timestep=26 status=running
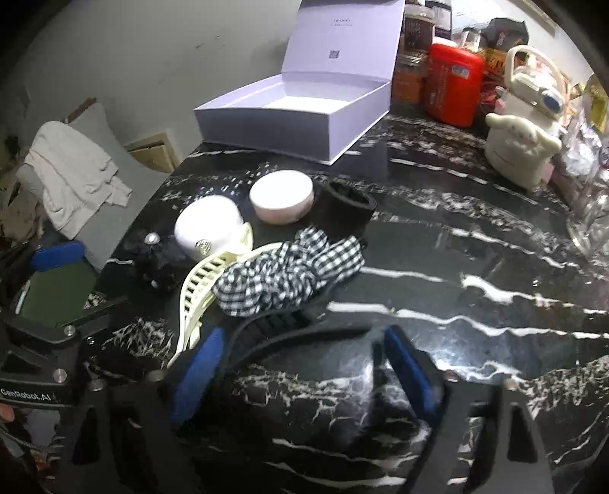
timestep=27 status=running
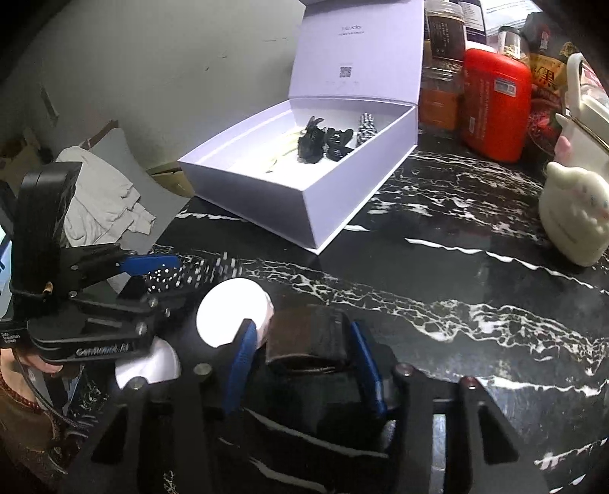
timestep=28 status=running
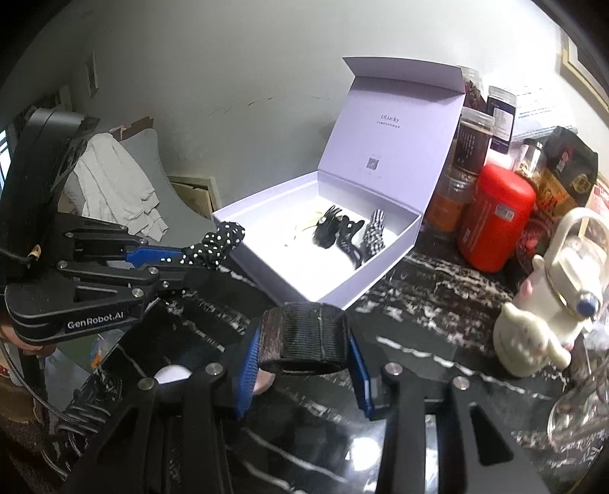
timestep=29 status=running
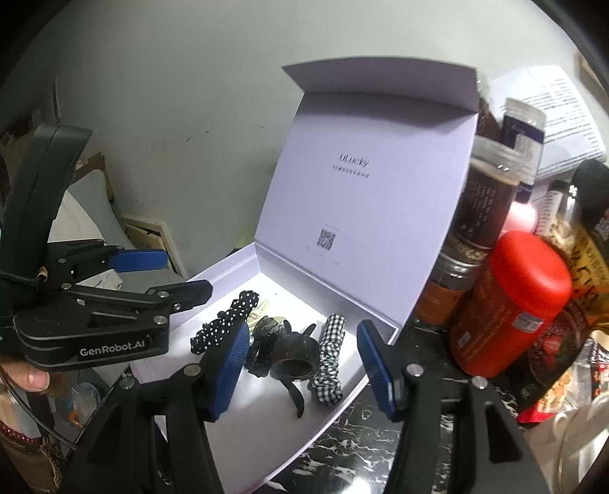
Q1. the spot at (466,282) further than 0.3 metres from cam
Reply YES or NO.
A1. NO.

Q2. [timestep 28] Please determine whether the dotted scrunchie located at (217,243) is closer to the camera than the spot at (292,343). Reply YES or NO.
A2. NO.

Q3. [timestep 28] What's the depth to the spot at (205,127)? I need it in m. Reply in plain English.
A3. 0.693 metres, roughly.

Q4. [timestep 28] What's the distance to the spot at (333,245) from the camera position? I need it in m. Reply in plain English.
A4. It's about 0.349 metres away.

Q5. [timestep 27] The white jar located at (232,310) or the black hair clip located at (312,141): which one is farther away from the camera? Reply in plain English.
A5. The black hair clip, it's more distant.

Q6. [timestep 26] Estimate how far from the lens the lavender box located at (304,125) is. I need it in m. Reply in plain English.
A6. Its depth is about 0.207 metres.

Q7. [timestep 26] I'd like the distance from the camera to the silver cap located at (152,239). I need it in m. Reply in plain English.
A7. The depth is 0.142 metres.

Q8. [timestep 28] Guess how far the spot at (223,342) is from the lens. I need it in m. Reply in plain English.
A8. The spot at (223,342) sits about 0.241 metres away.

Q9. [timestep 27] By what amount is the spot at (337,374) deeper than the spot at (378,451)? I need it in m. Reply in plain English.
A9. Something like 0.034 metres.

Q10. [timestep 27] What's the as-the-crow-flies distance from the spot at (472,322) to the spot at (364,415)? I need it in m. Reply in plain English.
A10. I get 0.089 metres.

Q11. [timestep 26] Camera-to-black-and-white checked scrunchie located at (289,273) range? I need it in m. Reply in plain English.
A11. Roughly 0.131 metres from the viewpoint.

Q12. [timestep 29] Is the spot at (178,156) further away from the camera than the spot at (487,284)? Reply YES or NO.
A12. YES.

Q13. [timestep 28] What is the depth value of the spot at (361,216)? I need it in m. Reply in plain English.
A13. Roughly 0.401 metres.

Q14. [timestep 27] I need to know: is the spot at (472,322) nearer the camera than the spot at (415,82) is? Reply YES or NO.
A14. YES.

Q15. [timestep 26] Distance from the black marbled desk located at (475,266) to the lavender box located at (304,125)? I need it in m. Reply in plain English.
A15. I'd say 0.203 metres.

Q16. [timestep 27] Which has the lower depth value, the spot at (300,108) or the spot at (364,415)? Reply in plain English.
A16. The spot at (364,415), I think.

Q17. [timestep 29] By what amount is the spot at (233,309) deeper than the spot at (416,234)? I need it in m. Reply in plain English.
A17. The spot at (233,309) is 0.057 metres farther back.

